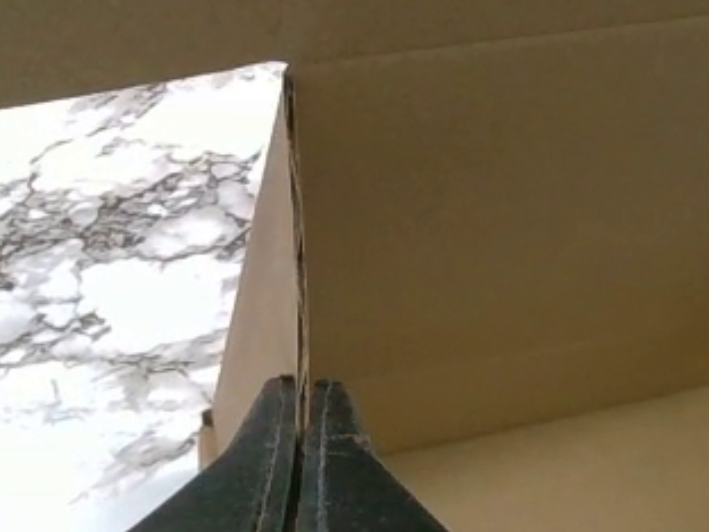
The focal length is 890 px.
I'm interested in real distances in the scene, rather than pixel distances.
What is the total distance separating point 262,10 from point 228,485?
2.46 inches

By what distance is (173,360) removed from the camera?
35.1cm

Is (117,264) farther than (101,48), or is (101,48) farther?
(117,264)

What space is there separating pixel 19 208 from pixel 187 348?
0.303ft

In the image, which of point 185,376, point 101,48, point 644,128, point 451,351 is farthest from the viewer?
point 185,376

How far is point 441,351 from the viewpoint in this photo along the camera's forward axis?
266mm

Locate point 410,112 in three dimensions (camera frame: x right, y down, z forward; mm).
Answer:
(9, -26, 153)

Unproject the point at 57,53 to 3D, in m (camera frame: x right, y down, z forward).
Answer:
(-0.039, -0.028, 0.119)

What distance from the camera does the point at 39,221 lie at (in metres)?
0.365

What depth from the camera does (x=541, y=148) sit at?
0.176 m

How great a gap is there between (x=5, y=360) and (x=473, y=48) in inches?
10.19

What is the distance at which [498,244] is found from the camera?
0.696 feet

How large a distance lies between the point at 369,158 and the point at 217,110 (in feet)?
0.840

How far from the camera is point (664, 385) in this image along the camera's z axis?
36.3 cm

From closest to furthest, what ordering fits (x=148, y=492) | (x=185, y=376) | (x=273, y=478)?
(x=273, y=478) < (x=148, y=492) < (x=185, y=376)

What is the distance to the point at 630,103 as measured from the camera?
168mm

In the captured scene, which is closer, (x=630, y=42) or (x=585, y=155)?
(x=630, y=42)

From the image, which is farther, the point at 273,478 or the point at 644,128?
the point at 644,128

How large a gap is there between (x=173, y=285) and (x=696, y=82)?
0.245 meters

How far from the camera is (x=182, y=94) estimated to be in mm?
407

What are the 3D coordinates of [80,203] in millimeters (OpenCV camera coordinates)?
(-115, -26, 372)

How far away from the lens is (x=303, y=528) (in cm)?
8.6

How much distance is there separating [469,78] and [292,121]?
1.19 inches
